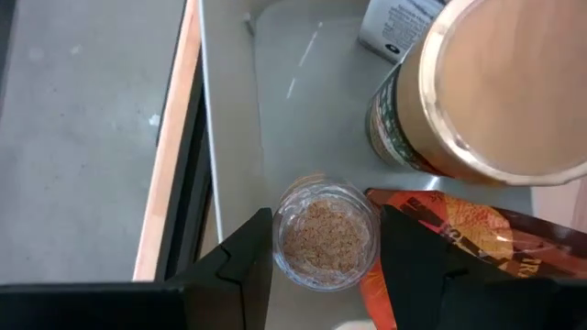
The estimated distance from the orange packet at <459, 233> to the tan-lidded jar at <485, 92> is 7.0 cm.
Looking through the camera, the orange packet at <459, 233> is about 12.2 cm away.
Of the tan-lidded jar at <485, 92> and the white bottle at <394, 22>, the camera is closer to the tan-lidded jar.
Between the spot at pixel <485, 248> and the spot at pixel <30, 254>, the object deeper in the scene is the spot at pixel <30, 254>.
